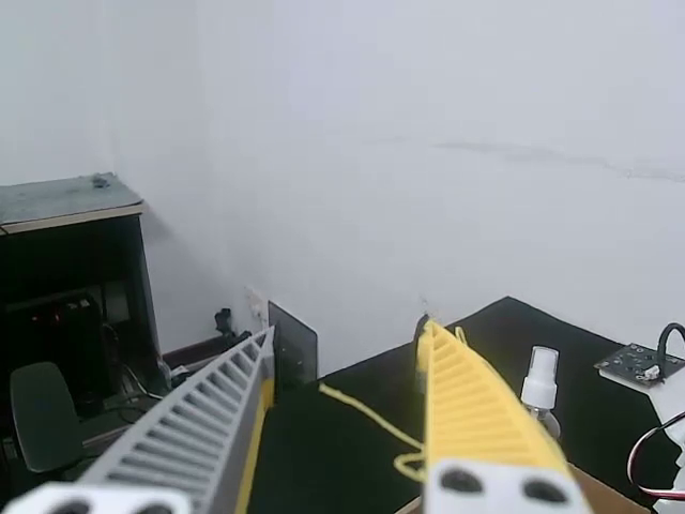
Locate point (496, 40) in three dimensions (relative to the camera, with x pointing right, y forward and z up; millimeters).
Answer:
(225, 656, 285)

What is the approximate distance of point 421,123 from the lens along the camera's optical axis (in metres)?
0.80

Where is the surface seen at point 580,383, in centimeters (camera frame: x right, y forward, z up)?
(32.1, 62.2, -16.7)

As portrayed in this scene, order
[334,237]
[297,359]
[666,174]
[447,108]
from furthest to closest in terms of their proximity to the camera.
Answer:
1. [297,359]
2. [334,237]
3. [447,108]
4. [666,174]

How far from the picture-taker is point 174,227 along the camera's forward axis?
1644mm

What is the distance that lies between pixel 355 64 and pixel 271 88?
1.024 ft

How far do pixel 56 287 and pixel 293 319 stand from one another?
2.632ft

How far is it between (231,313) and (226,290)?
0.09 metres

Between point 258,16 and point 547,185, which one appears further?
point 258,16

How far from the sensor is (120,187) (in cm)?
162.6

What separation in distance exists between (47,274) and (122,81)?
0.65 meters

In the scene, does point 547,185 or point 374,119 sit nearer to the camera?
point 547,185

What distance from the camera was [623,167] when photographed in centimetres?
57.4

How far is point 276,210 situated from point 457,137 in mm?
628

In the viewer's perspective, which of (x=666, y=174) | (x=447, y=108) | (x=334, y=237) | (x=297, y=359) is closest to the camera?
(x=666, y=174)

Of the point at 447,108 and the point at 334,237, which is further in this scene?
the point at 334,237

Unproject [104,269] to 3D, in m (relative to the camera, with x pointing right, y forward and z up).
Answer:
(-0.741, 1.615, -0.054)

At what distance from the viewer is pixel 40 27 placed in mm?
1386

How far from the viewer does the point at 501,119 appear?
682 millimetres

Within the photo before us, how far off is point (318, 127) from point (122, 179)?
0.84 m

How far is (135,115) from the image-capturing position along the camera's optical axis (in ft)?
4.94

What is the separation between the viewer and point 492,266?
0.76 metres

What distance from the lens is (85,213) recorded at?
4.821 ft
